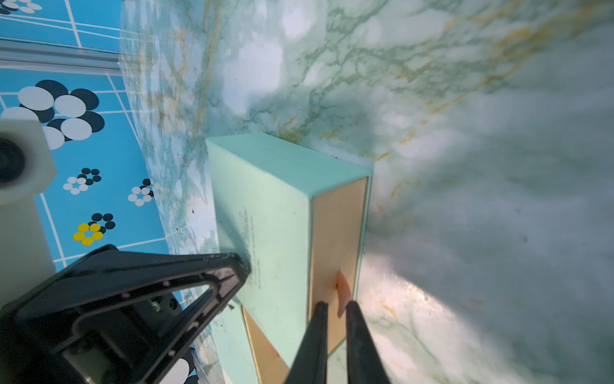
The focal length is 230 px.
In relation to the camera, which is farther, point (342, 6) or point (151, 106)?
point (151, 106)

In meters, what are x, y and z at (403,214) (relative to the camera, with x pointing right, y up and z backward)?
(0.039, -0.008, -0.091)

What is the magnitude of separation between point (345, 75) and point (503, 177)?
0.068 metres

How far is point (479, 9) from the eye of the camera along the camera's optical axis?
5.8cm

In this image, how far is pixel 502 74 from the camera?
5.8 cm

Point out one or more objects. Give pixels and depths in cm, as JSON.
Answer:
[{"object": "mint jewelry box", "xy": [268, 209], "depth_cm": 9.9}, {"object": "shut drawer", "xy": [335, 231], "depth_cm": 9.2}]

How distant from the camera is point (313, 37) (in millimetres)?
106

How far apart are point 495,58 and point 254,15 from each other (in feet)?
0.428

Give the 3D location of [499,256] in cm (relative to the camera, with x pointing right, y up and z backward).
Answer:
(6.0, -1.9, -6.8)

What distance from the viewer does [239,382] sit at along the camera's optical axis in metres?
0.200

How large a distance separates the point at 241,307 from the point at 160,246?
596mm

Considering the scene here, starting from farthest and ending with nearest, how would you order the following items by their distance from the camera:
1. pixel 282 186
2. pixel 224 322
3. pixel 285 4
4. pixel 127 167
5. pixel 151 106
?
pixel 127 167
pixel 151 106
pixel 224 322
pixel 285 4
pixel 282 186

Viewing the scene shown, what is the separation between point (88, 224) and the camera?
1.901ft

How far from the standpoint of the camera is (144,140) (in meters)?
0.512

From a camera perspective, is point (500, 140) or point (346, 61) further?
point (346, 61)

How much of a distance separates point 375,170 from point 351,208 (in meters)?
0.018

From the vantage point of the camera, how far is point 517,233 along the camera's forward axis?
0.208ft

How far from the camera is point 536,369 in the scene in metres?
0.067
